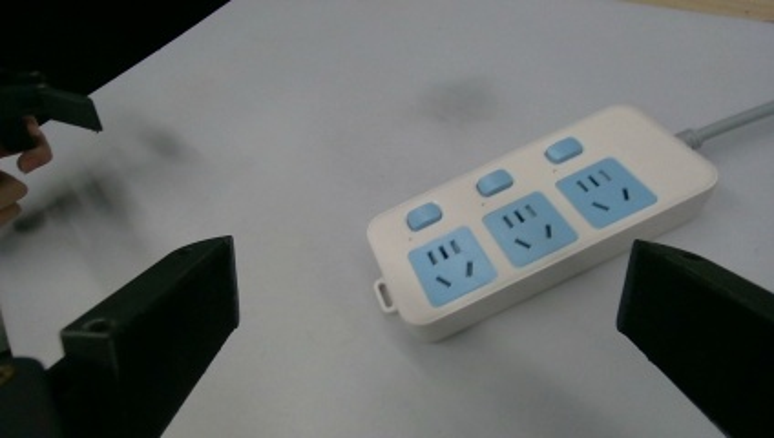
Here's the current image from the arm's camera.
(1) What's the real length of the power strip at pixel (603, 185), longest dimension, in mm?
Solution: 177 mm, roughly.
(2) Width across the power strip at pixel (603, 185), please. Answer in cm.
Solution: Around 7.3 cm, I'd say.
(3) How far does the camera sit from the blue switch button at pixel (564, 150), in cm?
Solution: Around 21.4 cm.
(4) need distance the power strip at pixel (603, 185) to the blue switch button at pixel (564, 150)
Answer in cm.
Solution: It comes to 2.9 cm.
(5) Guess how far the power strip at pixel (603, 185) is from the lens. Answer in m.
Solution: The camera is 0.196 m from the power strip at pixel (603, 185).
